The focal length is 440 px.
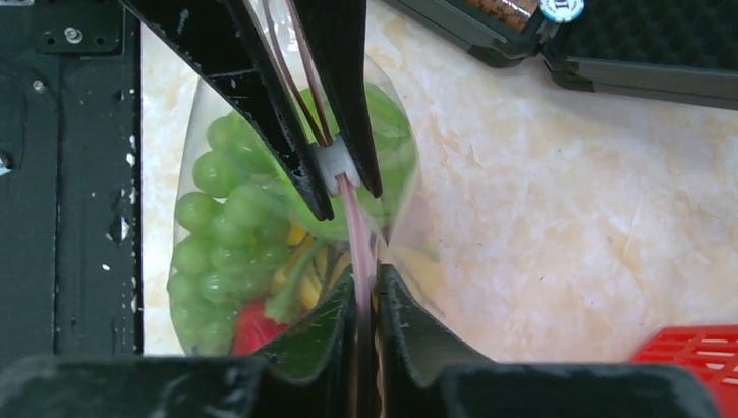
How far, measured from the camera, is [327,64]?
90 mm

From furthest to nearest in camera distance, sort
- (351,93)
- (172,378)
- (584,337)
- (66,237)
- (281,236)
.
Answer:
(584,337), (66,237), (281,236), (351,93), (172,378)

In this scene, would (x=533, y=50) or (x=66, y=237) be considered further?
(x=533, y=50)

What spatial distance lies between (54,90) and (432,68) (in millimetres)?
344

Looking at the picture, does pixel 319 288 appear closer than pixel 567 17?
Yes

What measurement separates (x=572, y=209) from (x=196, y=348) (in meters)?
0.361

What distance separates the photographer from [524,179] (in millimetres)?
428

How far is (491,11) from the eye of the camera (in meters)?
0.392

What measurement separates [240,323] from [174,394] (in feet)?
0.646

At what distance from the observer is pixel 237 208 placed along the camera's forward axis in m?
0.202

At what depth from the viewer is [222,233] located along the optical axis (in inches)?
8.07

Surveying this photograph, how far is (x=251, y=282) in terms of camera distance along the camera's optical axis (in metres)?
0.212

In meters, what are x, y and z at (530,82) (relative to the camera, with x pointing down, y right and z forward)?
(-0.130, 0.166, 0.445)

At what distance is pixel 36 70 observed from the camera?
1.289ft

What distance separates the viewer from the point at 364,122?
0.345 ft

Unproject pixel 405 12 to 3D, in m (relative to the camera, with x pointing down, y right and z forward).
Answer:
(-0.192, 0.036, 0.430)

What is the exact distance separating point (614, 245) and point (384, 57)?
29.4cm

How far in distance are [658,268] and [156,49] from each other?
531 millimetres

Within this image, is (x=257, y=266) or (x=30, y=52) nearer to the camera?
(x=257, y=266)

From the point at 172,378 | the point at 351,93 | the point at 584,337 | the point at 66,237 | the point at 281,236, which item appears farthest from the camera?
the point at 584,337

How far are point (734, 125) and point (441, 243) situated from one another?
35.7cm

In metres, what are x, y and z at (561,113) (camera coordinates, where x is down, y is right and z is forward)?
(-0.097, 0.197, 0.443)

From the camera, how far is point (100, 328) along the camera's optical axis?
14.58 inches
